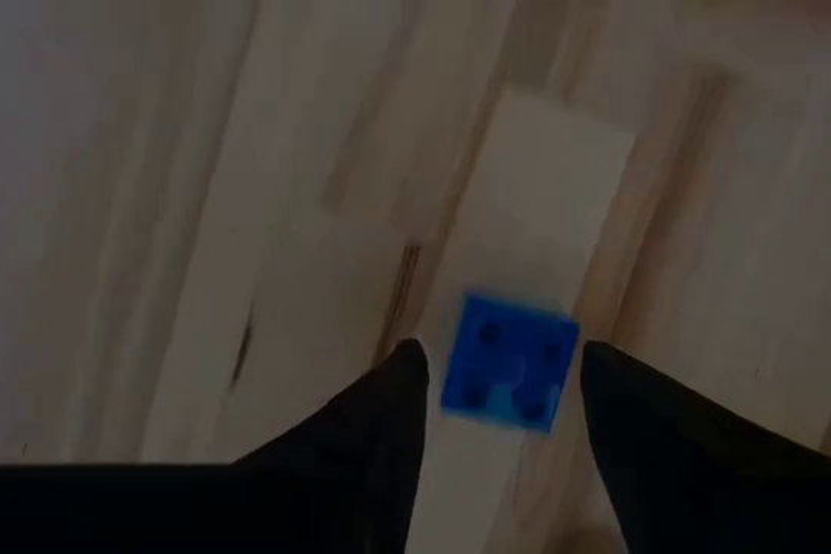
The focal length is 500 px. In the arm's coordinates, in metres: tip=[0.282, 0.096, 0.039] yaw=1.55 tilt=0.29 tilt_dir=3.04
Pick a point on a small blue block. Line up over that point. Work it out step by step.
Small blue block: at (507, 362)
Where the gripper would land: (503, 351)
Gap right in the picture ~ 0.001 m
Gap up in the picture ~ -0.003 m
Picture right, in the arm's axes = (cos(yaw), sin(yaw)) = (cos(1.55), sin(1.55)) = (0.021, 1.000)
Picture up, in the arm's axes = (-sin(yaw), cos(yaw)) = (-1.000, 0.021)
Move = gap right * picture right + gap up * picture up = 0.001 * (0.021, 1.000) + (-0.003) * (-1.000, 0.021) = (0.003, 0.001) m
New position = tip + move = (0.282, 0.096) + (0.003, 0.001) = (0.285, 0.097) m
Length of the move = sqrt(0.003**2 + 0.001**2) = 0.003 m
Lined up before the move (within 0.02 m)? 0.003 < 0.02, so yes
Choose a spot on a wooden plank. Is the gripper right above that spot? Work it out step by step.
Wooden plank: at (531, 200)
Where the gripper would land: (503, 351)
Gap right in the picture ~ 0.010 m
Gap up in the picture ~ 0.040 m
Picture right, in the arm's axes = (cos(yaw), sin(yaw)) = (cos(1.55), sin(1.55)) = (0.021, 1.000)
Picture up, in the arm's axes = (-sin(yaw), cos(yaw)) = (-1.000, 0.021)
Move = gap right * picture right + gap up * picture up = 0.010 * (0.021, 1.000) + 0.040 * (-1.000, 0.021) = (-0.040, 0.011) m
New position = tip + move = (0.282, 0.096) + (-0.040, 0.011) = (0.242, 0.107) m
Length of the move = sqrt((-0.040)**2 + 0.011**2) = 0.041 m
Lined up (within 0.02 m)? 0.041 >= 0.02, so no
